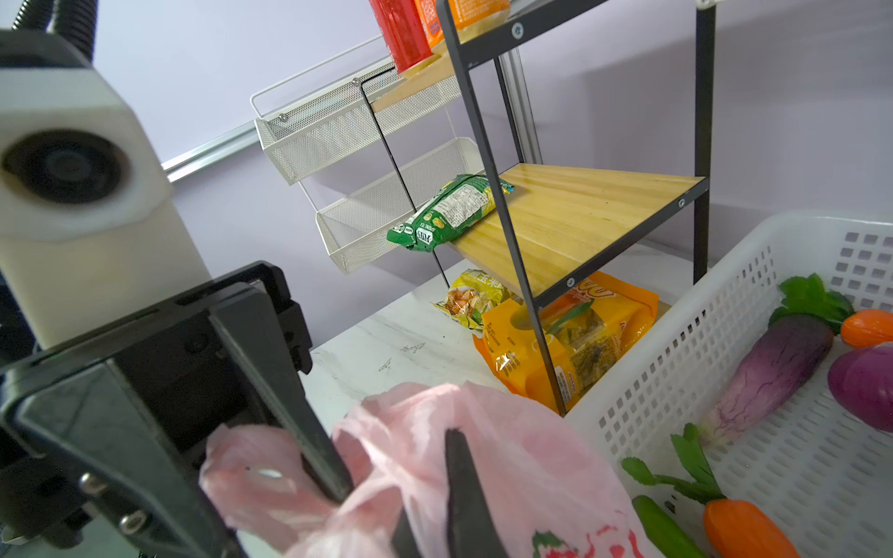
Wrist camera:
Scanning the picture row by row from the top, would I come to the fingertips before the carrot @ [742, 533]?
Yes.

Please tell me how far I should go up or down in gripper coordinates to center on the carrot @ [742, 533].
0.144 m down.

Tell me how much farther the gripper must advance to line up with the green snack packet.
0.331 m.

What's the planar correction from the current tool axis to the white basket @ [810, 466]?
0.283 m right, 0.144 m down.

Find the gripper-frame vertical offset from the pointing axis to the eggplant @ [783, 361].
0.098 m down.

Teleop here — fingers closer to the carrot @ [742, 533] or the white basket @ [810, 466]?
The carrot.

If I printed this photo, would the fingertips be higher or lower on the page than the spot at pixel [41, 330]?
Lower.

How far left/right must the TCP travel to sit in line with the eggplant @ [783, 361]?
0.296 m right.

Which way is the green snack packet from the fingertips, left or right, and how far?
0.033 m right.

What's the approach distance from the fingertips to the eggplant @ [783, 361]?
0.141 m.

